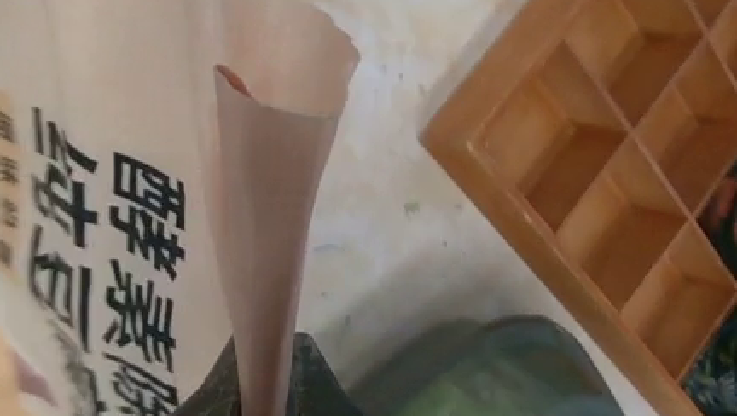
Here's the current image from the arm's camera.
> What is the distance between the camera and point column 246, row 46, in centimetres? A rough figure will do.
39 cm
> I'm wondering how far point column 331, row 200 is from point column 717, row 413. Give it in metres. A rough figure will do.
0.34 m
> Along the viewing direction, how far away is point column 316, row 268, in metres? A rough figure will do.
0.43 m
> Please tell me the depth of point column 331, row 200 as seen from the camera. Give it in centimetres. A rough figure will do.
43 cm
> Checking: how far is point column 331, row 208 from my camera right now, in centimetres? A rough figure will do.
43 cm
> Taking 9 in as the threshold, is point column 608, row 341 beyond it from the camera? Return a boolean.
true
